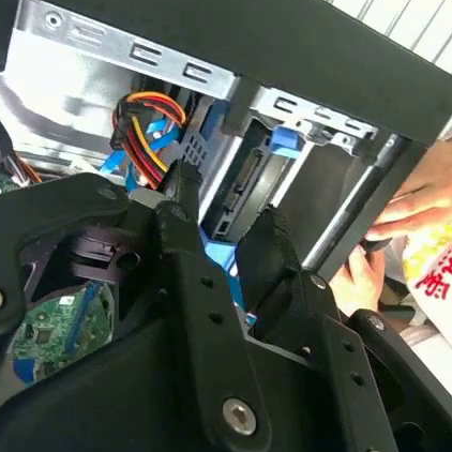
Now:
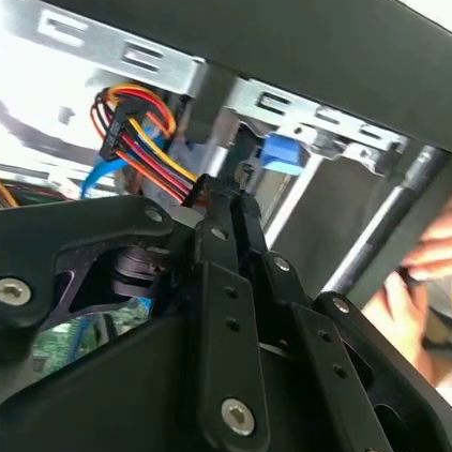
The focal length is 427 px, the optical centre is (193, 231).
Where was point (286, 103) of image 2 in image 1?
[294, 104]
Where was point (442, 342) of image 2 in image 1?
[395, 304]
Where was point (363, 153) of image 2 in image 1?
[344, 140]
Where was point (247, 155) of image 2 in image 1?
[259, 143]
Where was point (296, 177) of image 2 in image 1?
[294, 159]
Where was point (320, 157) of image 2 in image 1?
[313, 144]
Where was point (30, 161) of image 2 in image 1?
[42, 148]
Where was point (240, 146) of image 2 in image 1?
[252, 136]
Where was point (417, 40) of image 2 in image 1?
[388, 57]
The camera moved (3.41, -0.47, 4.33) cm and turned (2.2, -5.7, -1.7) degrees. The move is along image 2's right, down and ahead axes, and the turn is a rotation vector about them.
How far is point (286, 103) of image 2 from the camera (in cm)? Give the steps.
In image 1: (294, 104)
Lens distortion: small
With the camera's turn undone = (294, 104) rotated by (-2.2, 5.7, 1.7) degrees = (342, 122)
Shift in x = 342 - 286 = 56 px
Pixels from centre = 342 - 193 = 149 px
Depth = (focal length * move right - pixels from centre * move ahead) / shift = (427 * 3.41 - 149 * 4.33) / 56 = (1456.07 - 645.17) / 56 = 810.9 / 56 = 14.5 cm
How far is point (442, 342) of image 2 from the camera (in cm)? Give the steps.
In image 1: (395, 304)
Lens distortion: small
With the camera's turn undone = (395, 304) rotated by (-2.2, 5.7, 1.7) degrees = (449, 333)
Shift in y = 333 - 342 = -9 px, too small to triangulate
Depth: about 76.4 cm
